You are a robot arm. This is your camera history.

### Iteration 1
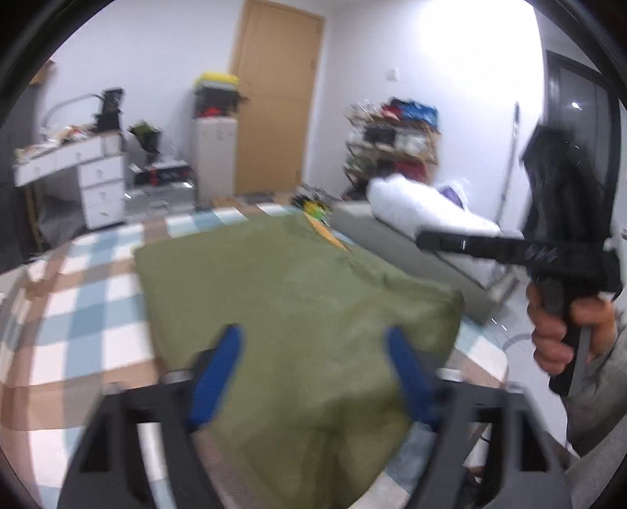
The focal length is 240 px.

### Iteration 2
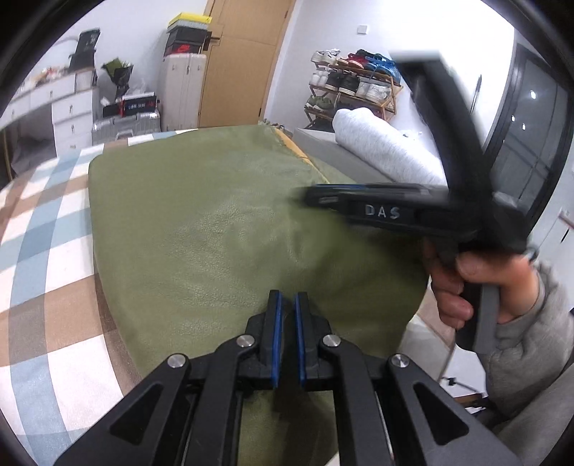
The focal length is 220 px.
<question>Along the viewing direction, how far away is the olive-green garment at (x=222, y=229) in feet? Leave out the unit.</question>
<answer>0.5</answer>
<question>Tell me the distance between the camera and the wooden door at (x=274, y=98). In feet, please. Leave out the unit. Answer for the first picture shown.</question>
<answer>5.9</answer>
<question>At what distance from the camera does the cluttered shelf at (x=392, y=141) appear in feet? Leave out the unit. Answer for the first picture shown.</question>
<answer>4.2</answer>
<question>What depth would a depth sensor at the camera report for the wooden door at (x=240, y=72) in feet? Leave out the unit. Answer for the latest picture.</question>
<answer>5.3</answer>
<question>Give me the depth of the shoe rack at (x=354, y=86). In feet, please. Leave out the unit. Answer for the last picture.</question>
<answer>3.6</answer>
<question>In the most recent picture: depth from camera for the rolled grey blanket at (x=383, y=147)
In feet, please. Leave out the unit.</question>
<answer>1.1</answer>
